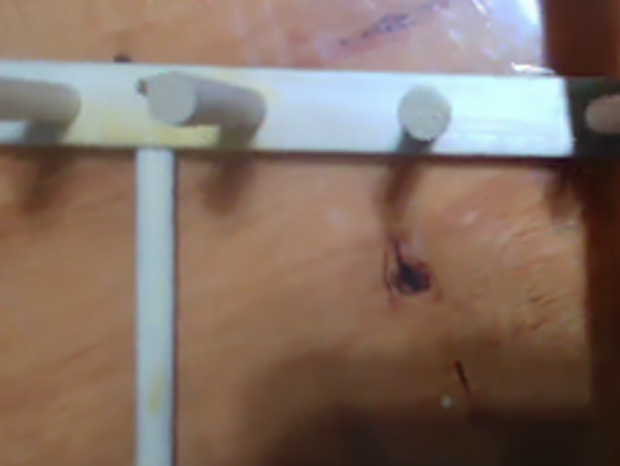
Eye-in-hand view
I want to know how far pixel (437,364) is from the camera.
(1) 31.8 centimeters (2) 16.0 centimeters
1
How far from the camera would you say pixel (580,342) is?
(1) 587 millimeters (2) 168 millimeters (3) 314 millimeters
3
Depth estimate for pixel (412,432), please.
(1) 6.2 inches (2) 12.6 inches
2
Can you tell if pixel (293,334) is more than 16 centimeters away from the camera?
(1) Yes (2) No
1
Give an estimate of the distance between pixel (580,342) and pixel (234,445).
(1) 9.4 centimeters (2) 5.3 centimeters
1
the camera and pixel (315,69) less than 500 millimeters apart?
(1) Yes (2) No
1
